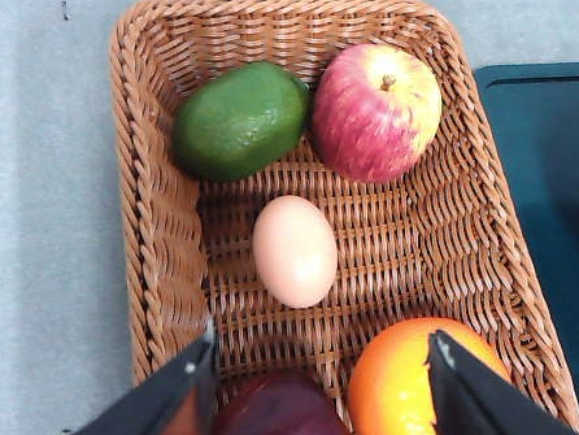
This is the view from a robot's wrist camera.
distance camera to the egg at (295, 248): 11.7 in
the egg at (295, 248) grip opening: 1.8 in
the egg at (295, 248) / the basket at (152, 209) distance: 2.8 in
